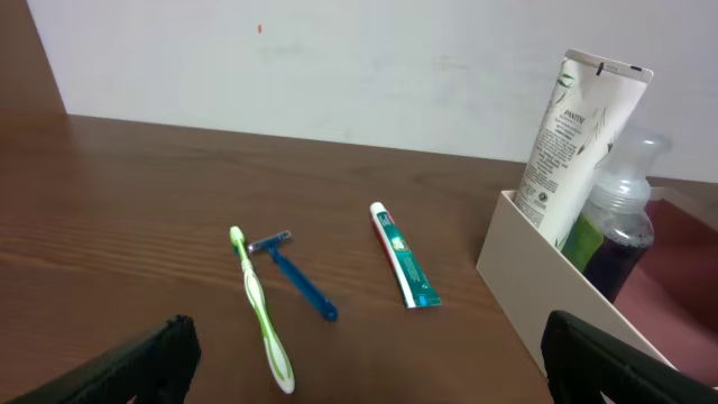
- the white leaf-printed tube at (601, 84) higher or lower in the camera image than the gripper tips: higher
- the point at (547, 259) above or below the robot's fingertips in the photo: above
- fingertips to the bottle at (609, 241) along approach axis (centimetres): 15.9
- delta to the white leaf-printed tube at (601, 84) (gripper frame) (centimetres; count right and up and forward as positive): (16.4, 3.6, 18.6)
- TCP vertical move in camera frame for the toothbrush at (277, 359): down
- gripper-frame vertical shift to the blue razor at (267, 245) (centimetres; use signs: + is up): -13.0
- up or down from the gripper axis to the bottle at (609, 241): down
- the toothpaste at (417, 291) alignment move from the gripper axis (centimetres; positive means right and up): (5.0, -14.2)
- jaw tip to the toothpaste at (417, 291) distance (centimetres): 23.9
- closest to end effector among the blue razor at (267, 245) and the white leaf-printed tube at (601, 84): white leaf-printed tube
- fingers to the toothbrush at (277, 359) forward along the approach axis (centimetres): 11.0
